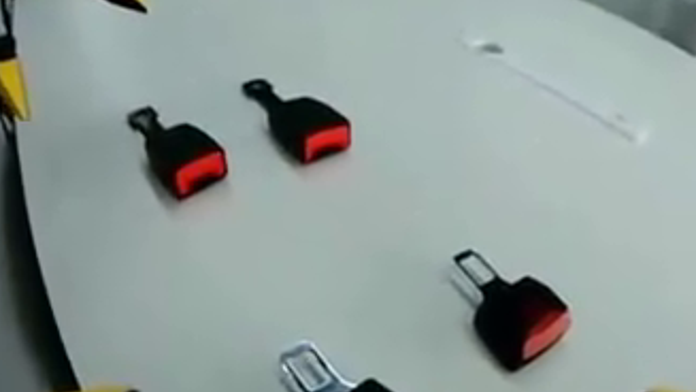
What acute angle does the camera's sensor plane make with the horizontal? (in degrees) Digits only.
48
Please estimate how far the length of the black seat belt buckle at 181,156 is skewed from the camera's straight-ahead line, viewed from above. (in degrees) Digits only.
50
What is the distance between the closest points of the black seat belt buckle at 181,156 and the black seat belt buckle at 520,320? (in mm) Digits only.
184
